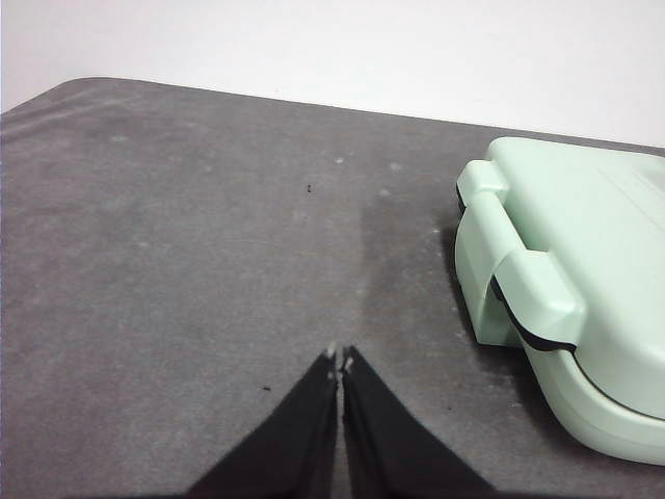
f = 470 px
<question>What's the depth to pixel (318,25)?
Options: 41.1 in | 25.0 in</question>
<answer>25.0 in</answer>
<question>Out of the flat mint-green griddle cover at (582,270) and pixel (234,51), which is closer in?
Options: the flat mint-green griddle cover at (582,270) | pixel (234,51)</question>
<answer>the flat mint-green griddle cover at (582,270)</answer>
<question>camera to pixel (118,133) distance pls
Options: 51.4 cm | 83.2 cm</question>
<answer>51.4 cm</answer>
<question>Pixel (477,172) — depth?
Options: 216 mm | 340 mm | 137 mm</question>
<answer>340 mm</answer>
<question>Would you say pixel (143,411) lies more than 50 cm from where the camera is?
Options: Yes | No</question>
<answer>No</answer>
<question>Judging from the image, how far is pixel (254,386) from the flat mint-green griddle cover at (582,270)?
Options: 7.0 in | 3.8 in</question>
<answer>7.0 in</answer>
